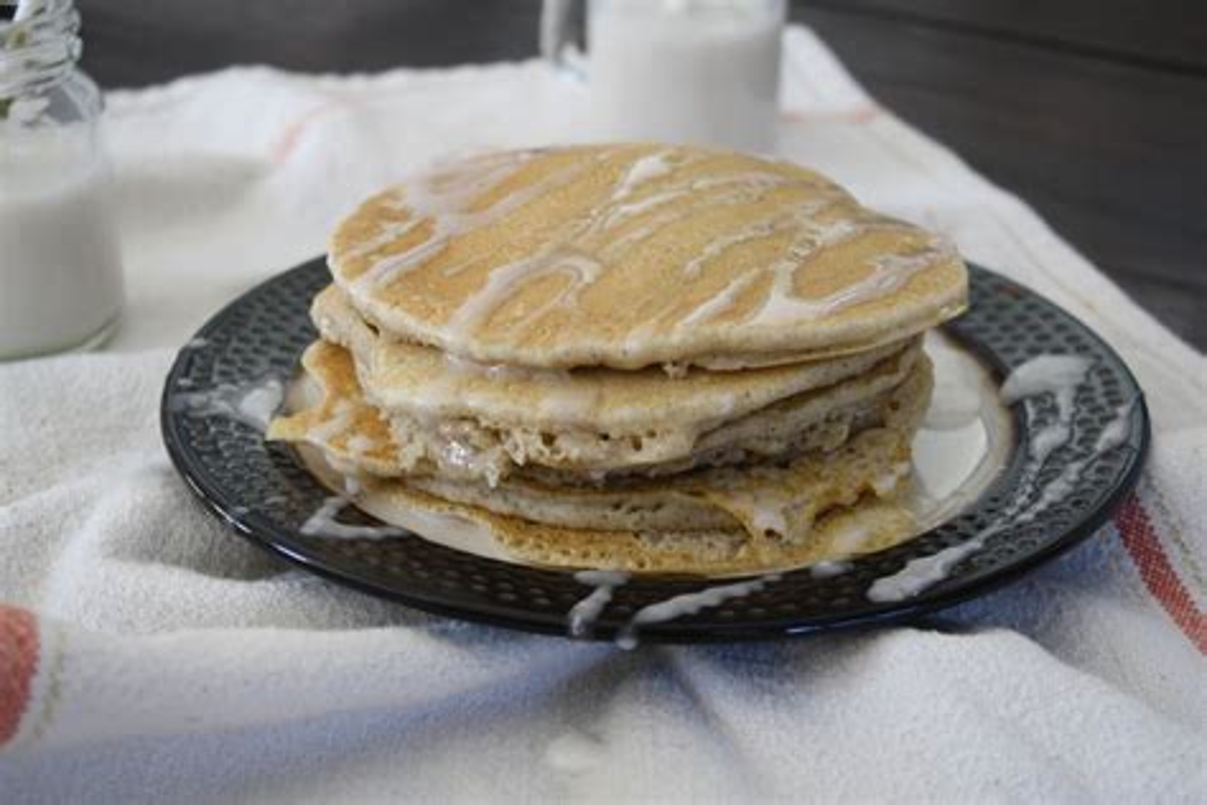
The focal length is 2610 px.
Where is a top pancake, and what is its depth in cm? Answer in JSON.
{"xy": [637, 263], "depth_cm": 58.8}
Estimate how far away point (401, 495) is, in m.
0.58
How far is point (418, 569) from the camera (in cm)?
54.6
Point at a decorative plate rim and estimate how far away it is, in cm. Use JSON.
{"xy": [665, 587], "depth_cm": 54.6}
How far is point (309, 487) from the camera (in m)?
0.58
